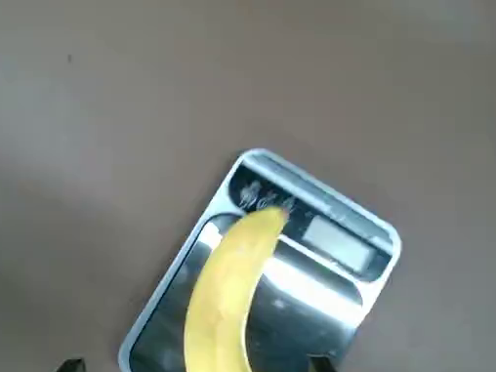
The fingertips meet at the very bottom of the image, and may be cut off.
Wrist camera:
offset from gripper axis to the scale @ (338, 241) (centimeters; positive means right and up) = [9.7, 2.9]
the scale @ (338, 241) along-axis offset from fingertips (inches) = 5.4
